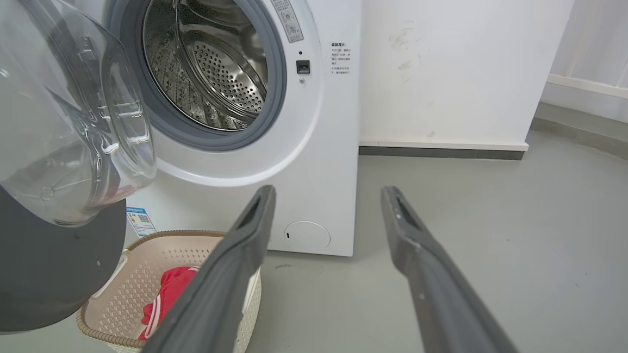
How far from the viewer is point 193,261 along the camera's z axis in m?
0.636

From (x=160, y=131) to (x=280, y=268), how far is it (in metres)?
0.426

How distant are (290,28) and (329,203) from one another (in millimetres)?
341

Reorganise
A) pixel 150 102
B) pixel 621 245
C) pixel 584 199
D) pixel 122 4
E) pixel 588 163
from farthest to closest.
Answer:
pixel 588 163 > pixel 584 199 > pixel 621 245 > pixel 150 102 > pixel 122 4

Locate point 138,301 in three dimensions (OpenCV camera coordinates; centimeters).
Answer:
(-37.5, 26.8, 57.3)

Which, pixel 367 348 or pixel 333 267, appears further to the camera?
pixel 333 267

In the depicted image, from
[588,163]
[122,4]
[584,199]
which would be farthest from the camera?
[588,163]

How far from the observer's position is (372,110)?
104.8cm

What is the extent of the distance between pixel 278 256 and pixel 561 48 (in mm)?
1621

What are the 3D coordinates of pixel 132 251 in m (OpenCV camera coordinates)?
(-0.382, 0.159, 0.569)

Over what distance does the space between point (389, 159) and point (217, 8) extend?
79.5 cm

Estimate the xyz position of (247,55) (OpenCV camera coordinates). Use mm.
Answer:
(-201, -367, 818)

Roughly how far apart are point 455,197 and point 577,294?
1.302 feet

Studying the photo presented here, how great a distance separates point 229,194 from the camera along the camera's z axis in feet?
2.009

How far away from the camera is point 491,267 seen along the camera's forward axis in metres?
0.649

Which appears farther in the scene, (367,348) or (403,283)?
(403,283)

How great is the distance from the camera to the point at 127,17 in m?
0.475

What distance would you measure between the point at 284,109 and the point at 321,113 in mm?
75

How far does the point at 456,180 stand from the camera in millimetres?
963

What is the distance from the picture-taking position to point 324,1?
0.379m

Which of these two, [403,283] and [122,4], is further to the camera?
[403,283]

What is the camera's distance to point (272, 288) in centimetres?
64.5

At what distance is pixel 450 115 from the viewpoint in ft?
3.295
